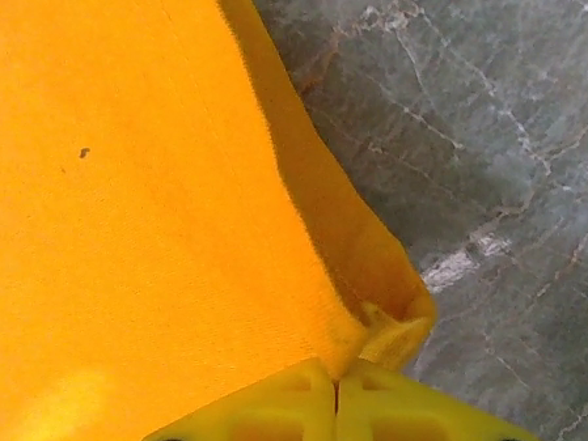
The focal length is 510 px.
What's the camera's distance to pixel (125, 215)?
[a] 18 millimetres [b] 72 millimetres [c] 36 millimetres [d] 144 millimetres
d
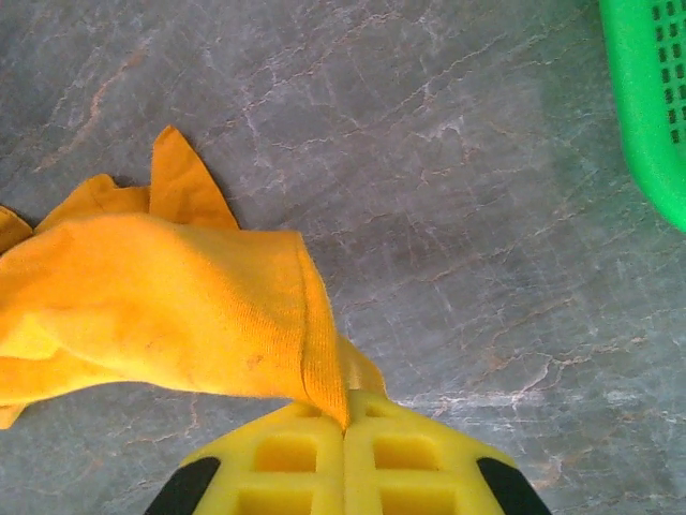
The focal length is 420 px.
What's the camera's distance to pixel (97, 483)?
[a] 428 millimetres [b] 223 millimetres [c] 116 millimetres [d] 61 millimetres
a
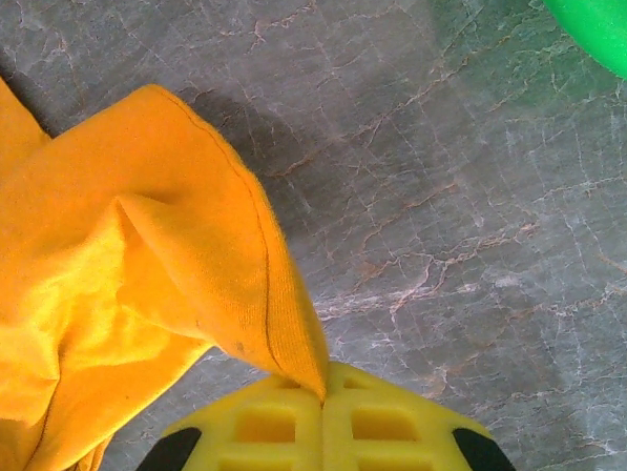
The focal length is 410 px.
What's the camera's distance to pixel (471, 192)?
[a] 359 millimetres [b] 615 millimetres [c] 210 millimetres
c
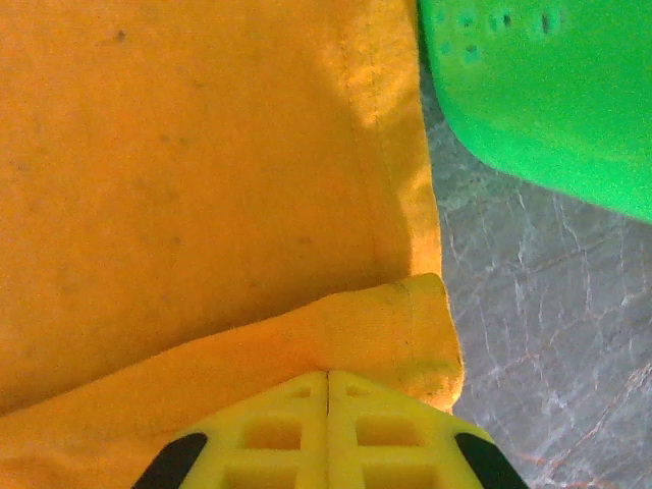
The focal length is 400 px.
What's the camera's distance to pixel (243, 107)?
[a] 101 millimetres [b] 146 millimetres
a
